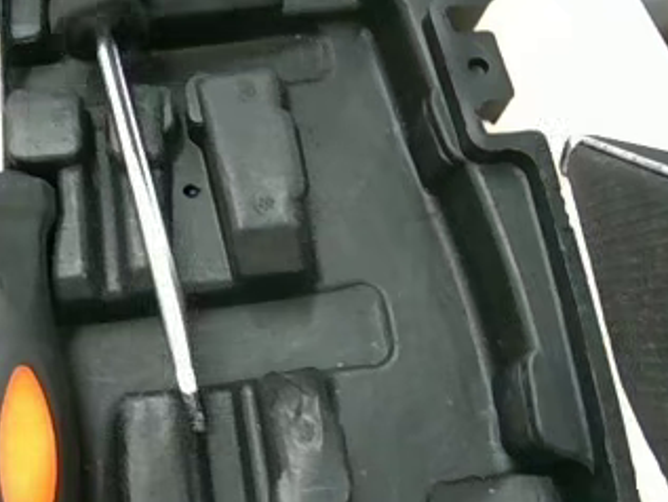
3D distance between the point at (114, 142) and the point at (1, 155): 2.6 cm.
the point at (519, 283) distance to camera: 18.8 cm.
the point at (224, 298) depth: 18.2 cm.
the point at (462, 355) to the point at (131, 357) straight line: 7.1 cm.
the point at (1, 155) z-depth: 18.2 cm.
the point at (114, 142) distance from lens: 19.1 cm.
